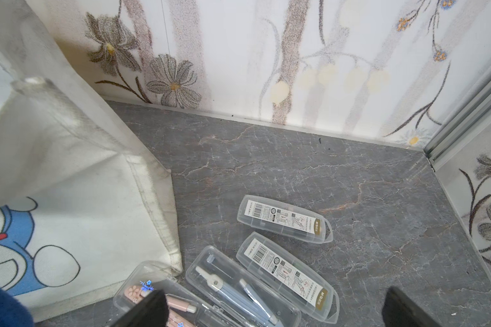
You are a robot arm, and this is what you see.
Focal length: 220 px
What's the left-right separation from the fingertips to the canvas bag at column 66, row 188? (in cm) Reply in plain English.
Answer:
Lining my fingers up with the canvas bag at column 66, row 188 takes a sideways move of 14.3 cm to the left.
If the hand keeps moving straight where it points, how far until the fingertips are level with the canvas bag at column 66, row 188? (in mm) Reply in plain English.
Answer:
Projected onto the approach axis, the distance from the fingertips to the canvas bag at column 66, row 188 comes to 68 mm.
